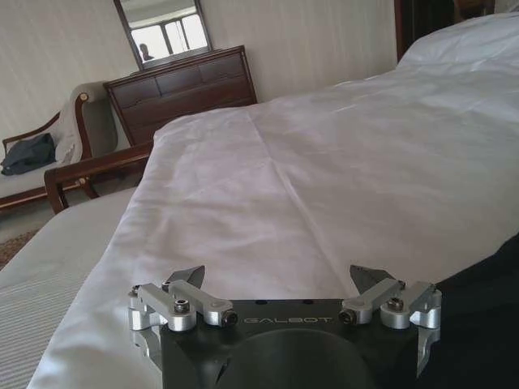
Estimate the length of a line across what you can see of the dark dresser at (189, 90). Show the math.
True size ≈ 113.1 cm
Edge pixels: (118, 115), (249, 71)
Apparent size = √((249 - 118)² + (115 - 71)²) = 138 px
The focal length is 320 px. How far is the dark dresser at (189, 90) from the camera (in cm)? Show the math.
Depth = focal length × true size / apparent size = 320 × 113.1 / 138 = 262.3 cm
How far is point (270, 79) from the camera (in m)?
3.15
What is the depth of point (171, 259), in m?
0.37
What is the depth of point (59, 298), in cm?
67.7
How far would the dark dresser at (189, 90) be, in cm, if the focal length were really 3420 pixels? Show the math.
Depth = focal length × true size / apparent size = 3420 × 113.1 / 138 = 2802.9 cm
